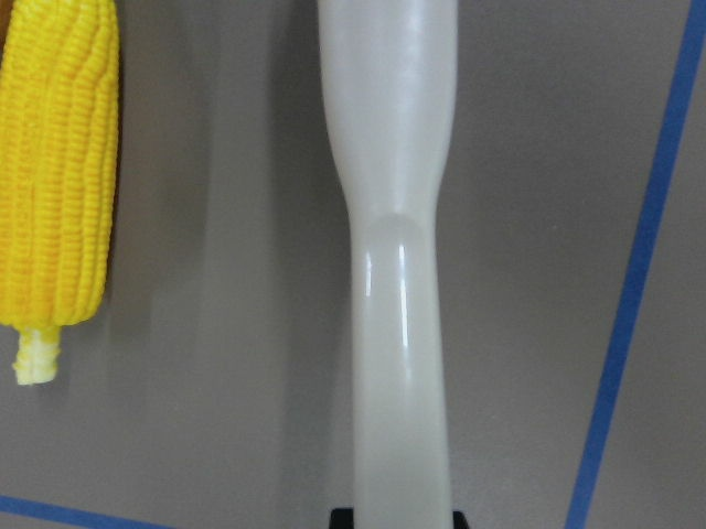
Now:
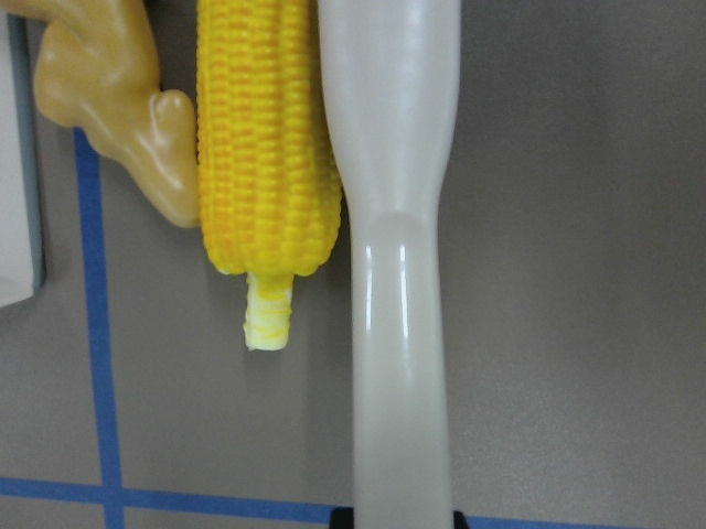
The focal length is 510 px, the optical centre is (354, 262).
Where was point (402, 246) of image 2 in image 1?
moved
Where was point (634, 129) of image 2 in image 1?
[276, 234]
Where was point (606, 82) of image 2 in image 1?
[255, 196]
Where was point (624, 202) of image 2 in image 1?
[269, 287]
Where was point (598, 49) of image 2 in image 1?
[250, 172]
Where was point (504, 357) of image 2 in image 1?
[179, 396]
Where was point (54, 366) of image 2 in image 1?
out of view
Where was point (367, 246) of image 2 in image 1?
moved
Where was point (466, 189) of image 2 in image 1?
[152, 262]
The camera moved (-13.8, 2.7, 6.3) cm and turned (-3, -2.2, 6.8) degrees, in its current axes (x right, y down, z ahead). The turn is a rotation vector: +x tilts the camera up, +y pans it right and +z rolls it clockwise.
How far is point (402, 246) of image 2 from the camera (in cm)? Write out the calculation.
In image 1: it moved, so can't triangulate
Depth ≈ 13.1 cm
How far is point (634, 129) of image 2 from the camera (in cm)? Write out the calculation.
In image 1: (276, 234)
Lens distortion: small
Corrected for the turn = (276, 234) rotated by (3, 2.2, -6.8) degrees = (291, 216)
Disparity in x = 291 − 634 = -343 px
Pixels from centre = 291 − 354 = -63 px
Depth = (focal length × move right − pixels from centre × move ahead) / disparity = (510 × (-13.8) − (-63) × 6.3) / (-343) = (-7038 − (-396.9)) / (-343) = -6641.1 / (-343) = 19.4 cm
